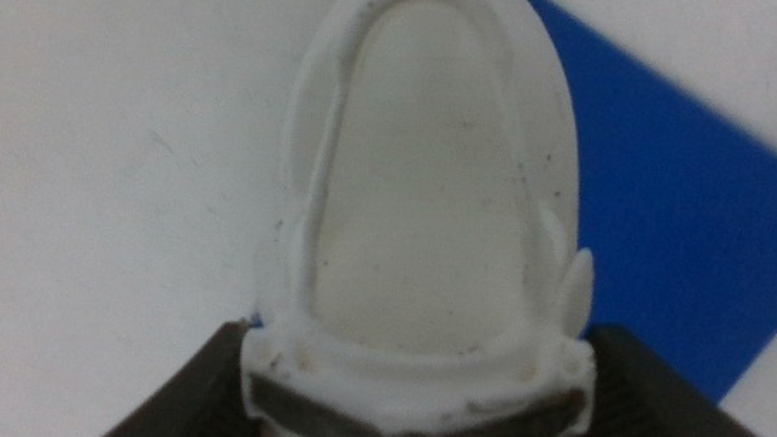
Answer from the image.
The gap between the jaw tips and the sandal at [413, 249] is about 4 cm.
